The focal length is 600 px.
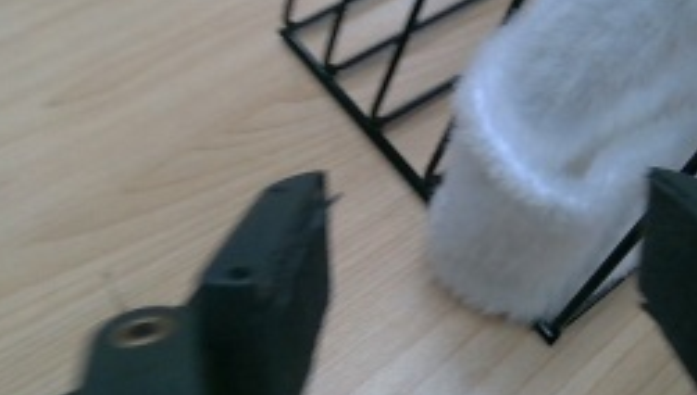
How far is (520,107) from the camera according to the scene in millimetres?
129

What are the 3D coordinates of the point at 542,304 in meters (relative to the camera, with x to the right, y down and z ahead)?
(0.056, 0.031, 0.168)

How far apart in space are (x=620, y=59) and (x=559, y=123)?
18 millimetres

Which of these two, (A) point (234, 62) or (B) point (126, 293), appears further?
(A) point (234, 62)

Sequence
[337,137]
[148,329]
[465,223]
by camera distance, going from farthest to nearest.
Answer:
1. [337,137]
2. [465,223]
3. [148,329]

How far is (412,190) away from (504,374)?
6.8 cm

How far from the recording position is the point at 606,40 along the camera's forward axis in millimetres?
117

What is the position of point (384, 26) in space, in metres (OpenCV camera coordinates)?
(0.016, -0.071, 0.249)

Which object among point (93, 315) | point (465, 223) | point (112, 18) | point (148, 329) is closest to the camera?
point (148, 329)

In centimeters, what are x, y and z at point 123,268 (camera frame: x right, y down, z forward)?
(-7.1, 2.3, 20.4)

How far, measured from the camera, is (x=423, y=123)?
22.2cm

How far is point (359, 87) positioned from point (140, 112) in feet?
0.272

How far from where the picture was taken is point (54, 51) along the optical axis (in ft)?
0.850

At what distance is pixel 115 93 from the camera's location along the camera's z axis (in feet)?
0.800

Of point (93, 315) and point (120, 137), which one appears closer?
point (93, 315)

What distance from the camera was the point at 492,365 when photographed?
174mm

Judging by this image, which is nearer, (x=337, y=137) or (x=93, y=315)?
(x=93, y=315)

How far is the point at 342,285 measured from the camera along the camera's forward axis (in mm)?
193

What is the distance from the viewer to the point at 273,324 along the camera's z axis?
74 mm

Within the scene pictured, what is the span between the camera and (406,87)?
0.232 m

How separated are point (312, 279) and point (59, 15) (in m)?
0.233

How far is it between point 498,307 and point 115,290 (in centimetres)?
12.0

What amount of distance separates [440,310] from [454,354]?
14 mm
